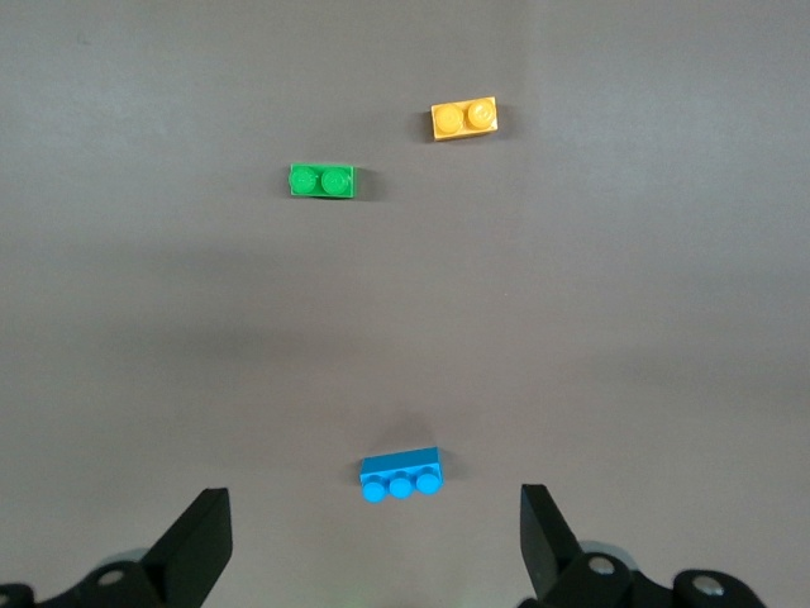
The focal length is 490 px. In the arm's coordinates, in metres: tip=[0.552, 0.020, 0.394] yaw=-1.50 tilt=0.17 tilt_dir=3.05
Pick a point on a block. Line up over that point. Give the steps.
Block: pixel (398, 474)
Where the gripper would land: (409, 272)
Offset right in the image ≈ -0.017 m
Offset up in the image ≈ -0.237 m
Image right, in the arm's axes = (cos(yaw), sin(yaw)) = (cos(-1.50), sin(-1.50)) = (0.071, -0.997)
Image up, in the arm's axes = (-sin(yaw), cos(yaw)) = (0.997, 0.071)
Move = offset right * image right + offset up * image up = -0.017 * (0.071, -0.997) + (-0.237) * (0.997, 0.071) = (-0.237, 0.000) m
New position = tip + move = (0.552, 0.020) + (-0.237, 0.000) = (0.315, 0.020) m
Distance to move = sqrt((-0.237)^2 + 0.000^2) = 0.237 m
Lined up already (within 0.02 m)? 0.237 >= 0.02, so no
